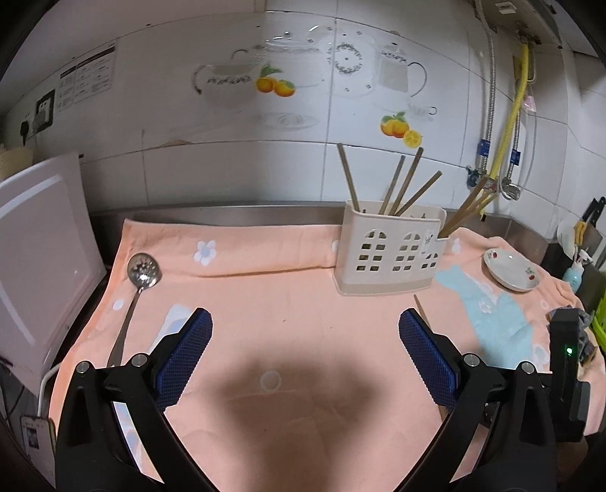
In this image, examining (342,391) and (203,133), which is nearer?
(342,391)

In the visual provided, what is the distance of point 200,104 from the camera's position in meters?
0.303

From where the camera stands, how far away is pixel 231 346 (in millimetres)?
263

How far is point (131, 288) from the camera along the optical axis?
31.8cm

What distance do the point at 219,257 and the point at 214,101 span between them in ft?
0.872

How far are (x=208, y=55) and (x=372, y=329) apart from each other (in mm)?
500

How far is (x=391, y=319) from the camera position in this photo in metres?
0.326

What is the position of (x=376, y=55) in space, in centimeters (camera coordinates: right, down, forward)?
(12.9, -34.1, 30.3)

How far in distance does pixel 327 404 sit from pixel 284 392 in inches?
1.87

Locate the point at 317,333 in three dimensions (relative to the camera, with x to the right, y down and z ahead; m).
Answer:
(0.017, 0.119, 0.297)

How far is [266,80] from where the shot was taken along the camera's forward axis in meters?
0.305

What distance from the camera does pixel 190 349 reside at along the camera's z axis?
0.269ft

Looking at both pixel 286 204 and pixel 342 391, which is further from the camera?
pixel 286 204

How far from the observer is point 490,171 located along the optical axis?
17.78 inches

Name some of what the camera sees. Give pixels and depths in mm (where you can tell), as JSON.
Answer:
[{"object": "cream utensil holder", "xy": [390, 253], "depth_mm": 340}, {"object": "small white dish", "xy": [509, 270]}, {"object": "slotted steel spoon", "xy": [141, 272], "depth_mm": 329}]

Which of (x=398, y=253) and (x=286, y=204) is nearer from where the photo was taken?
(x=398, y=253)

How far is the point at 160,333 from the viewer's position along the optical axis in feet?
0.854

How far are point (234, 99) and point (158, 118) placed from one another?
0.449 ft
